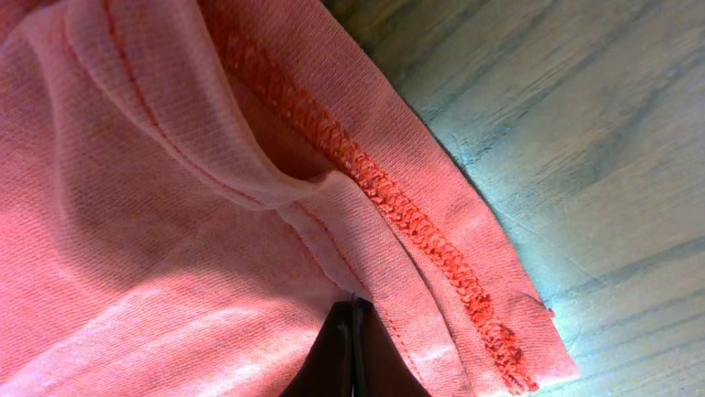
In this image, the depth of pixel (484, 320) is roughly 100mm.
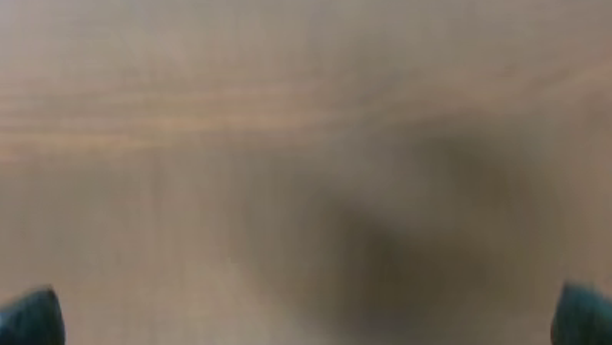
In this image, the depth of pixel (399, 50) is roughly 366mm.
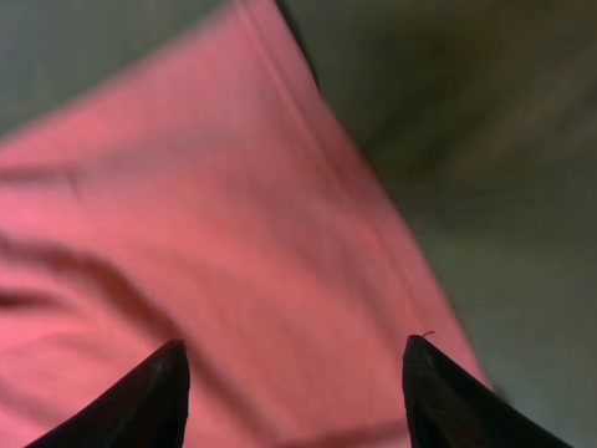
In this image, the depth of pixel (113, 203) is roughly 222mm.
